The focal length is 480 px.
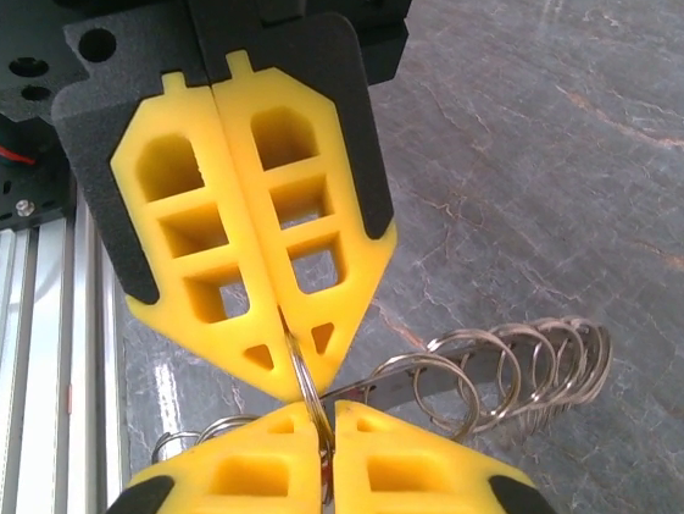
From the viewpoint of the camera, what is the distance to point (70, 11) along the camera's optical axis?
80 mm

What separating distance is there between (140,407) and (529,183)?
0.306 metres

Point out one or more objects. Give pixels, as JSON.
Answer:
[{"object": "keyring", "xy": [305, 374]}]

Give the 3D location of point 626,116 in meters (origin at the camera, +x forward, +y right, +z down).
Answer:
(0.383, 0.228, -0.113)

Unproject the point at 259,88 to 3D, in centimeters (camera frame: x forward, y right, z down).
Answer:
(8.3, -1.5, -3.0)

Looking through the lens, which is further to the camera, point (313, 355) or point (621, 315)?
point (621, 315)

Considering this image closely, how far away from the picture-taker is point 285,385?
93mm

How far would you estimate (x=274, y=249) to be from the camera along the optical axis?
88mm

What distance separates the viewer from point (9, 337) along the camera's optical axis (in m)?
0.322

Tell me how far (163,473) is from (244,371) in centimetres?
2.8

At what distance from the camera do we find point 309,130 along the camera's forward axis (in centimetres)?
8.7

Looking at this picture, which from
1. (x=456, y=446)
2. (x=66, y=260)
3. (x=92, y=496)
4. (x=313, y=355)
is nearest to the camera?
(x=456, y=446)

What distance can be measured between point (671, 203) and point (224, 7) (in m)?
0.355

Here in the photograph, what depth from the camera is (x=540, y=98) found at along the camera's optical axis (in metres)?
0.405

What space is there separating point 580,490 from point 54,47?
28.0 centimetres

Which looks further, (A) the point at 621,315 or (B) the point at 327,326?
(A) the point at 621,315

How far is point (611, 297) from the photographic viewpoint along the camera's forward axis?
29.8 centimetres

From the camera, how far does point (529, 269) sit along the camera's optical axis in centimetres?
31.4
